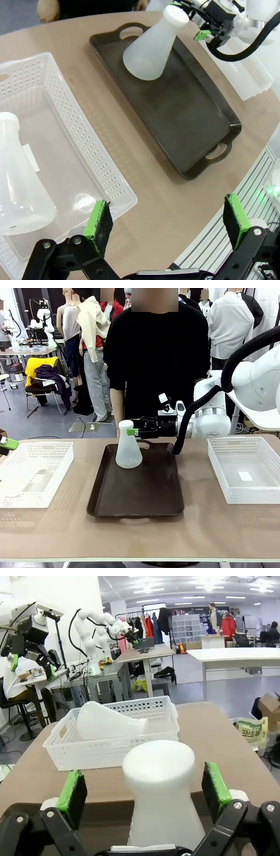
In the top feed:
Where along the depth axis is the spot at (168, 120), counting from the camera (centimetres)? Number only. 47.0
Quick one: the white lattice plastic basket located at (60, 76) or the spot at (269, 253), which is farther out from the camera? white lattice plastic basket located at (60, 76)
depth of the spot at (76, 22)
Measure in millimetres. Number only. 465
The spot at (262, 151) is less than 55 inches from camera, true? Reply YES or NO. YES
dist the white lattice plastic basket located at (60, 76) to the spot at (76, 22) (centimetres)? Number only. 25.4
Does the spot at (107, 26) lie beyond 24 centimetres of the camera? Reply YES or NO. YES
